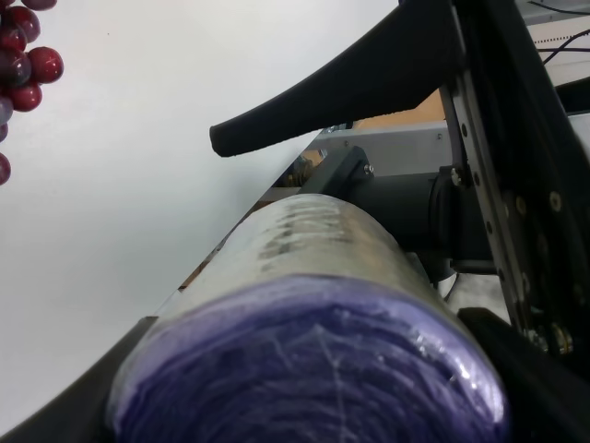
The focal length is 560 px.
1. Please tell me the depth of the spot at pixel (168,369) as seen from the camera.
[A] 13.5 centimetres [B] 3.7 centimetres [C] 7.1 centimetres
[C] 7.1 centimetres
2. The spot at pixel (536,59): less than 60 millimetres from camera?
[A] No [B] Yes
[A] No
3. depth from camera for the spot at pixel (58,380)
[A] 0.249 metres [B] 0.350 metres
[B] 0.350 metres
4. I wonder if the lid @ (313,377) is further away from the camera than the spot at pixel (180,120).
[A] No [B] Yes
[A] No
